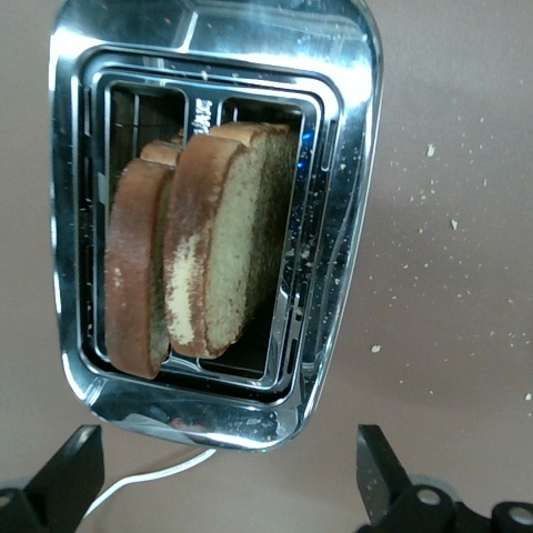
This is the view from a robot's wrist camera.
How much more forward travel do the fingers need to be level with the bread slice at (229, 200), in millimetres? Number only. 12
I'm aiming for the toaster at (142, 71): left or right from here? left
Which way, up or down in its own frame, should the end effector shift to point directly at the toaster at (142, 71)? up
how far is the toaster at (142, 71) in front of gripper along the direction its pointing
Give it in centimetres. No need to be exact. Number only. 4
